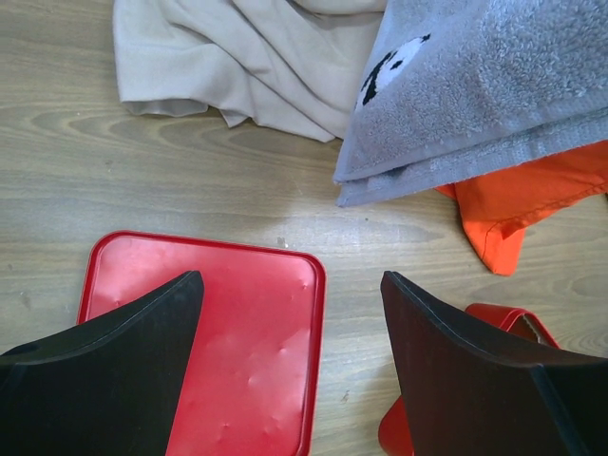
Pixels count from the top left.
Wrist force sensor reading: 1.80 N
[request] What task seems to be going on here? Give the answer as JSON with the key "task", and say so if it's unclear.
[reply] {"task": "unclear; the gripper is open over a surface with cloths and red objects, perhaps about to pick something up"}
[request] So how far away from us is the flat red lid @ (x=219, y=332) in this picture? Use a full sentence.
[reply] The picture puts the flat red lid @ (x=219, y=332) at a depth of 30.2 centimetres.
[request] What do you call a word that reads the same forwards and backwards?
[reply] A palindrome
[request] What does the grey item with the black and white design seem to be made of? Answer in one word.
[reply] Terrycloth
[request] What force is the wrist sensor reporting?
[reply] 1.80 N
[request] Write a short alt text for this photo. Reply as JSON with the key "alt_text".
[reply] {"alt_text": "Two dark gripper fingers above a wooden surface with several cloths and red objects"}
